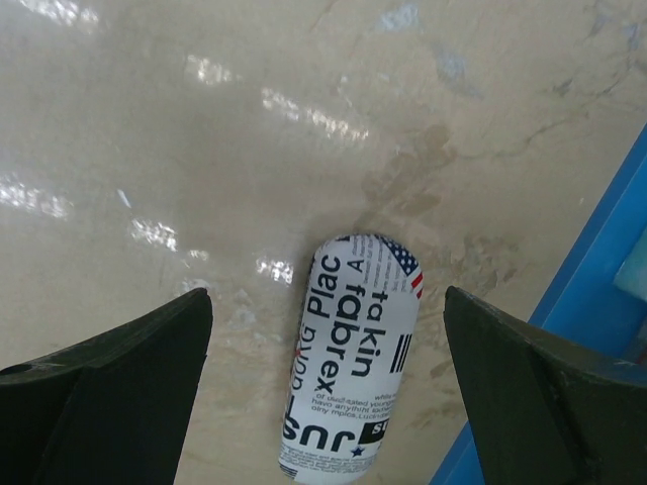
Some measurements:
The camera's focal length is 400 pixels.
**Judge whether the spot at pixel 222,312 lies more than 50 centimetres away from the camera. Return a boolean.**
false

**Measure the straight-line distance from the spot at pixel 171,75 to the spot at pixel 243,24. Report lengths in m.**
0.04 metres

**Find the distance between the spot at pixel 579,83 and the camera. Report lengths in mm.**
229 millimetres

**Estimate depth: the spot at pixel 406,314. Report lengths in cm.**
21 centimetres

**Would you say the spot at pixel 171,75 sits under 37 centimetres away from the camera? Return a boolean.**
true

